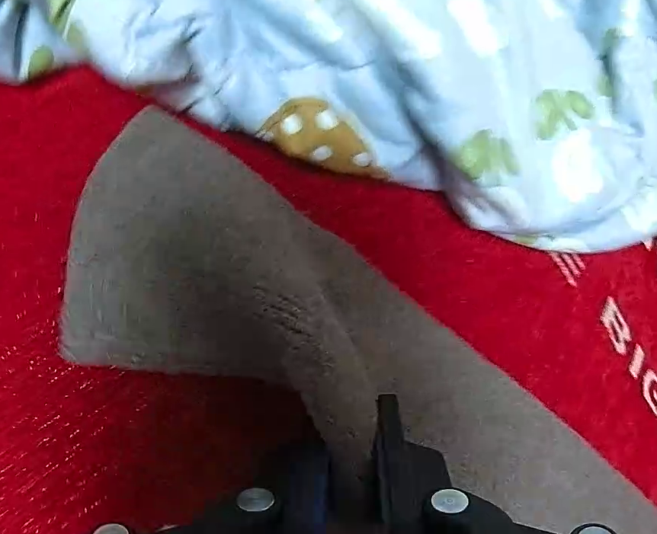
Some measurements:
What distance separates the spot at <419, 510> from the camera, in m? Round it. 0.08 m
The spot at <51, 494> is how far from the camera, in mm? 100 mm
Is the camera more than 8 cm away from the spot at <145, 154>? yes
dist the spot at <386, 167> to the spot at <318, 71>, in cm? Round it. 4 cm
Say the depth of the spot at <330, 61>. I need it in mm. 149 mm
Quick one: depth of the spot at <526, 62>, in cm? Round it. 16 cm
